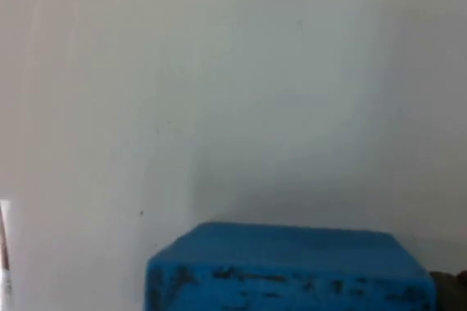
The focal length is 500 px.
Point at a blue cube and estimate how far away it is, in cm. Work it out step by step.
Location: (287, 290)
Edge pixels: (145, 289), (434, 289)
Span in pixels = 434 - 145 = 289 px
Physical span ~ 4.8 cm
Depth = focal length * physical span / span in pixels = 500 * 4.8 / 289 = 8.3 cm
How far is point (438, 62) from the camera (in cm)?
12.7
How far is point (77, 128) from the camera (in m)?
0.14
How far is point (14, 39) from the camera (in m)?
0.14
